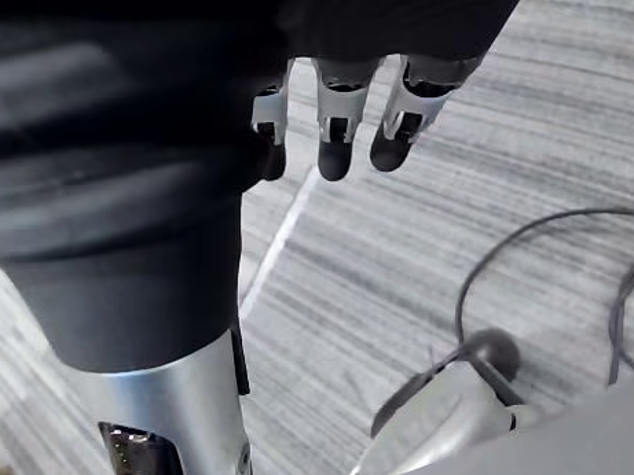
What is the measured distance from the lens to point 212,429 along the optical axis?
58 mm

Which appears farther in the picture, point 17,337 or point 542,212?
point 17,337

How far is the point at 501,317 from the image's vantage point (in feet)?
1.695

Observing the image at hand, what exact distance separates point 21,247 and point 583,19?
0.698 m

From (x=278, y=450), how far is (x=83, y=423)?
0.397 meters

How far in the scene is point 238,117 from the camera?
0.175 ft

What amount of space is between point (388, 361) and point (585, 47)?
1.497ft

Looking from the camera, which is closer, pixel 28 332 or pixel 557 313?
pixel 557 313

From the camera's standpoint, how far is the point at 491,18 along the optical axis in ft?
0.295

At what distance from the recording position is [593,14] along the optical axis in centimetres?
57.1

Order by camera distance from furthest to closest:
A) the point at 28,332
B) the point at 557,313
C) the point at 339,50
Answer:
the point at 28,332 > the point at 557,313 > the point at 339,50

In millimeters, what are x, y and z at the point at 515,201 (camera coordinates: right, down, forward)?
(240, -44, 548)

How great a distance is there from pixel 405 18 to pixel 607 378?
51.8 cm

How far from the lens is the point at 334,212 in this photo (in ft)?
2.039

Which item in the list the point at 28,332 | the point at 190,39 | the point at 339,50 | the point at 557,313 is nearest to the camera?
the point at 190,39

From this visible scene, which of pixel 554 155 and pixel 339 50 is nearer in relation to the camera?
pixel 339 50

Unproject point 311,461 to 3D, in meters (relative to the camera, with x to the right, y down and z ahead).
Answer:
(-0.007, 0.292, 0.524)

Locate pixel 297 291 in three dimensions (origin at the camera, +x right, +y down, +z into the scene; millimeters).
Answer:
(-29, 79, 607)

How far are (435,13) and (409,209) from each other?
0.516 meters

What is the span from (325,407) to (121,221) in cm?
54.8

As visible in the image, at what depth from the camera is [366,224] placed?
0.602m

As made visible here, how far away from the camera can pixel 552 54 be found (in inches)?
22.75

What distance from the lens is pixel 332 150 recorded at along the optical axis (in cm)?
17.8
